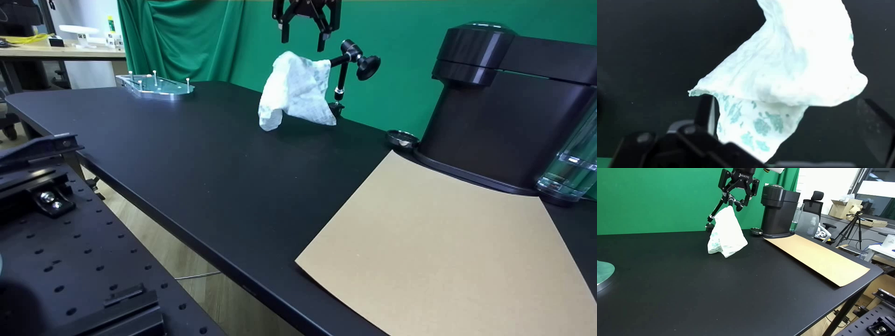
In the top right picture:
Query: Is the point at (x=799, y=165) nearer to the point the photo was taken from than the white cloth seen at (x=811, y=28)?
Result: Yep.
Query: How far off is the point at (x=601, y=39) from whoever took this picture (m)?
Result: About 0.341 metres.
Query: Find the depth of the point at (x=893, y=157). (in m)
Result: About 0.095 metres.
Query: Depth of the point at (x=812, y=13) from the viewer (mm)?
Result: About 194 millimetres.
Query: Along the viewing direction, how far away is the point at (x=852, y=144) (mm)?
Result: About 491 millimetres.
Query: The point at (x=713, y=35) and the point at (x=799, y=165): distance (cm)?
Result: About 27.6 centimetres.
